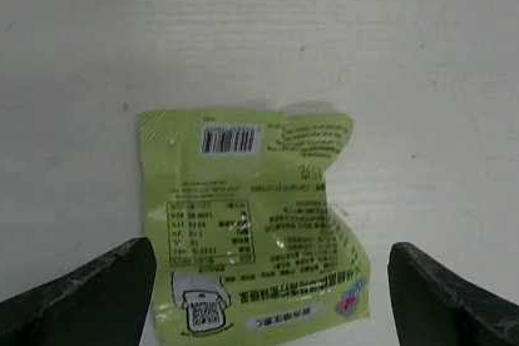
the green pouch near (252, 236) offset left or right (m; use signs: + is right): -0.007
